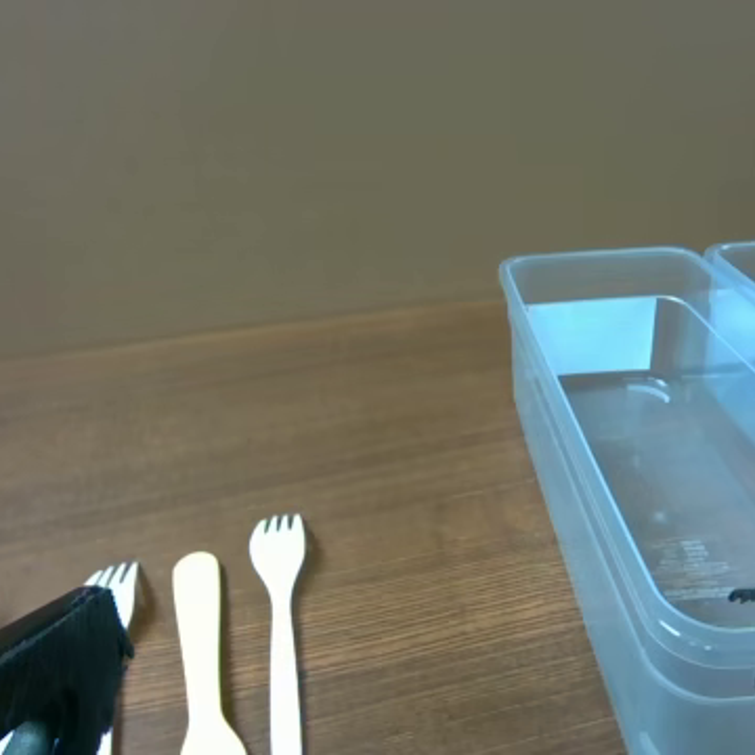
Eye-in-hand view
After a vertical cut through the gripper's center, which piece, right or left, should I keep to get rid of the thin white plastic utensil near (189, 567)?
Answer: Right
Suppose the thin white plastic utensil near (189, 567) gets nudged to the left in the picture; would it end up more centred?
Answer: No
